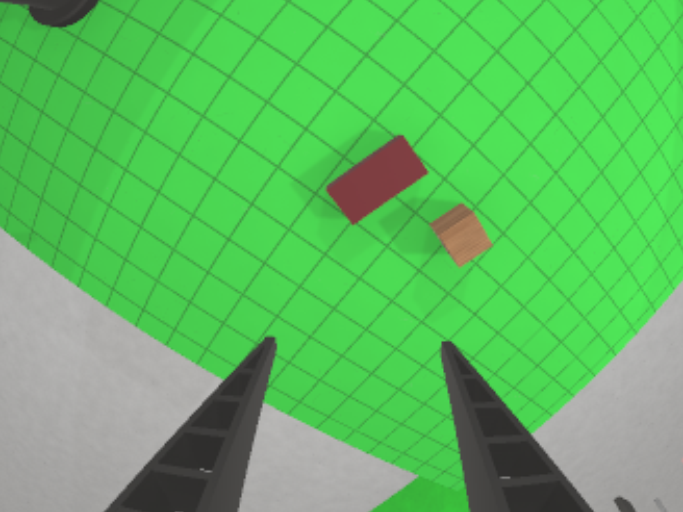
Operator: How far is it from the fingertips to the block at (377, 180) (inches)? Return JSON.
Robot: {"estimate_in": 6.9}
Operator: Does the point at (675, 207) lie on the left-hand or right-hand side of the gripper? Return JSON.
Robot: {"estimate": "right"}
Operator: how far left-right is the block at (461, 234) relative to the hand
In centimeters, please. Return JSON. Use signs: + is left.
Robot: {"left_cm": -8.3}
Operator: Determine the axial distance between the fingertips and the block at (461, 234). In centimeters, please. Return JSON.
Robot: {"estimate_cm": 16.0}
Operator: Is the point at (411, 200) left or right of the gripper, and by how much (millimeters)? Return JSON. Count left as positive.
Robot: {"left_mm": -44}
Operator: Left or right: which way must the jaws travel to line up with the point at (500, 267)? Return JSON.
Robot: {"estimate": "right"}
